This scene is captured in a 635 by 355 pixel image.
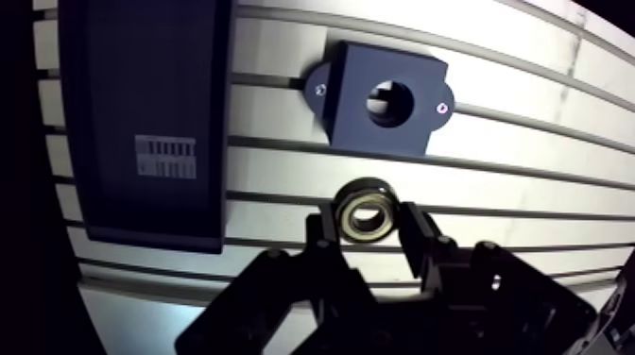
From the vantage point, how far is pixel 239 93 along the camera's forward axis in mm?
260

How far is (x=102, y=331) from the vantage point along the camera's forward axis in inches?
14.76

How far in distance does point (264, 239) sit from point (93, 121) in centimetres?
18.4

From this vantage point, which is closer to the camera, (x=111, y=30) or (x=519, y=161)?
(x=111, y=30)

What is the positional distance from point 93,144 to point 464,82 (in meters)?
0.306

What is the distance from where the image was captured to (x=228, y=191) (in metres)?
0.303

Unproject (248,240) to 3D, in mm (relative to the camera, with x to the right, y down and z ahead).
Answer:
(-51, 55, 334)

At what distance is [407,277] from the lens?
1.207ft

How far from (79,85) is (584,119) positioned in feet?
1.508

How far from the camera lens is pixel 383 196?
0.170m

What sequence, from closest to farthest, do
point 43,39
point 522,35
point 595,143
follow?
point 43,39 < point 522,35 < point 595,143

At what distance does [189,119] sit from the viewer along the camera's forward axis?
0.850 ft

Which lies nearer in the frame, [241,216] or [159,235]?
[159,235]

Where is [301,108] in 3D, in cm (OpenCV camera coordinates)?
(-0.1, -5.5, 26.8)

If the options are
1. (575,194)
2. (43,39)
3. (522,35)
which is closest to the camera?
(43,39)

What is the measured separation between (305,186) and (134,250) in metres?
0.182

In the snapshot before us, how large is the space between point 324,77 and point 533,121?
0.208m

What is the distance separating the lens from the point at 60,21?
0.187m

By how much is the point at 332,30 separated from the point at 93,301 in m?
0.371

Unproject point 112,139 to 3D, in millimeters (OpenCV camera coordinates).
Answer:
(-153, -34, 260)

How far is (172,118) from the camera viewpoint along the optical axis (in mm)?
258

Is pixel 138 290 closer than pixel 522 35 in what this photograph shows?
No

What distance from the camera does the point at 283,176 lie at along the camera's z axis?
296mm
